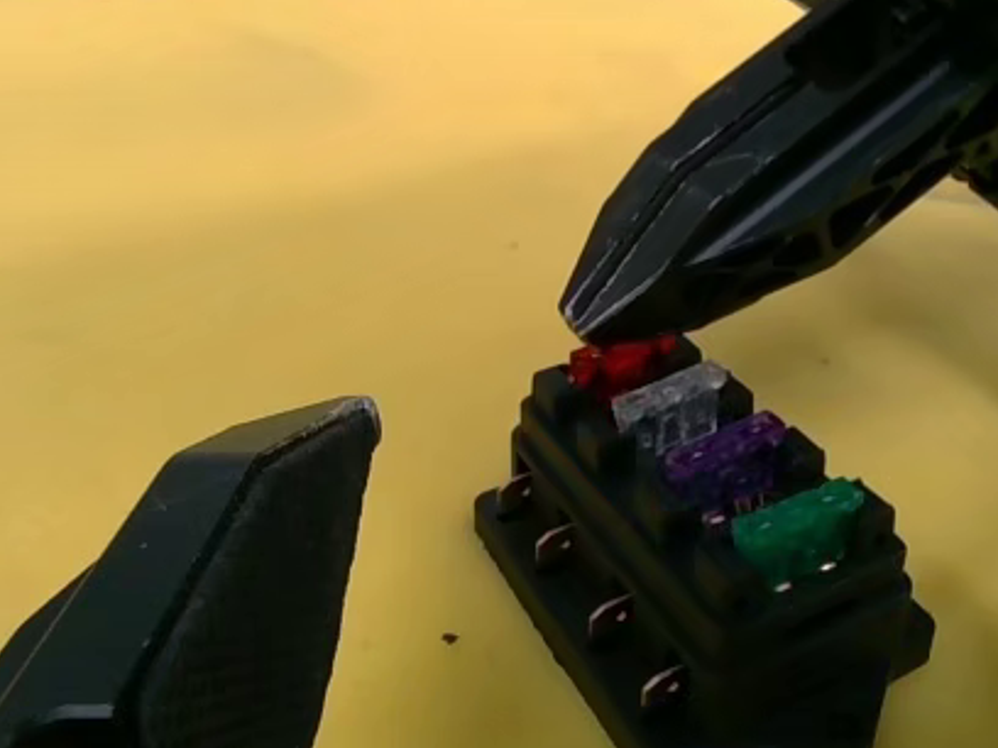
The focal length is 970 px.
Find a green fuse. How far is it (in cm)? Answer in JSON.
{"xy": [801, 529], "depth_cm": 13.3}
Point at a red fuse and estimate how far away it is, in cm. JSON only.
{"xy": [622, 363], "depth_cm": 15.7}
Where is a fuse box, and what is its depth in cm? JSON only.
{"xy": [695, 587], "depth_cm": 13.2}
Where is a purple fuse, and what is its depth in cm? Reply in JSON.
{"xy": [727, 460], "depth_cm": 14.1}
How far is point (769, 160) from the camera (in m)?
0.146
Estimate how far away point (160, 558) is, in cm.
6.5
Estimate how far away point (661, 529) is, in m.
0.138
